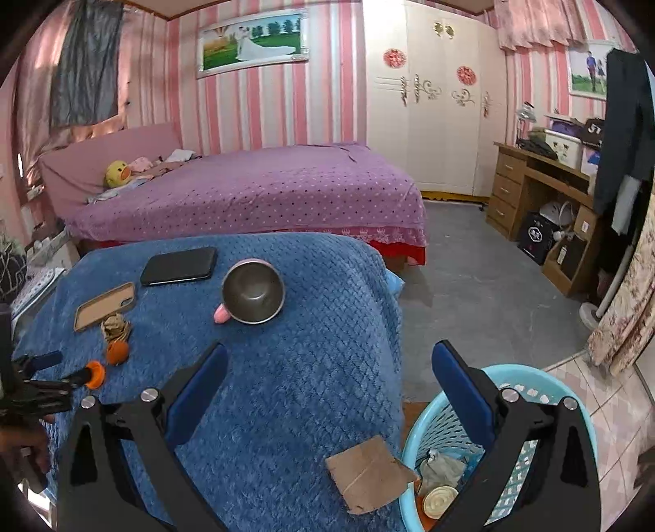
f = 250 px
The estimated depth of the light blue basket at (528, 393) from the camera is 21.5 cm.
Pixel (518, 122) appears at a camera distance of 159.0 cm.
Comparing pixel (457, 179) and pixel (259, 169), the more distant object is pixel (457, 179).
